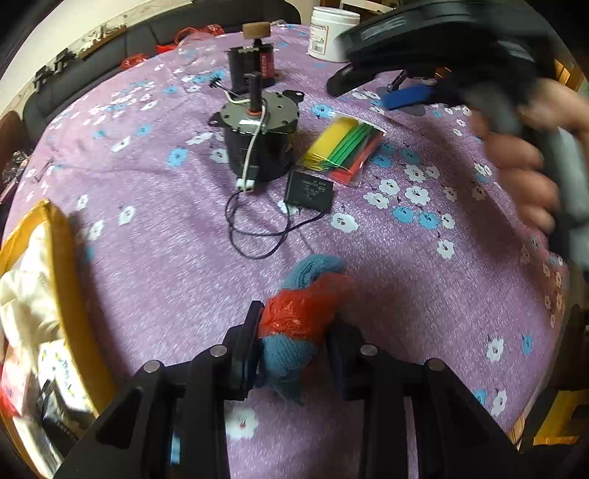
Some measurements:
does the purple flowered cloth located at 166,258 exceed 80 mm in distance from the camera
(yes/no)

yes

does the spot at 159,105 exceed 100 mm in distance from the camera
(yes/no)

yes

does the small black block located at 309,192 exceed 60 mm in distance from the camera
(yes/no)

yes

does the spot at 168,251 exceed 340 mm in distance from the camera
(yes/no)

no

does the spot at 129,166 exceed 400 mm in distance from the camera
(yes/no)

no

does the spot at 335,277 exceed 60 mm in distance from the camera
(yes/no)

yes

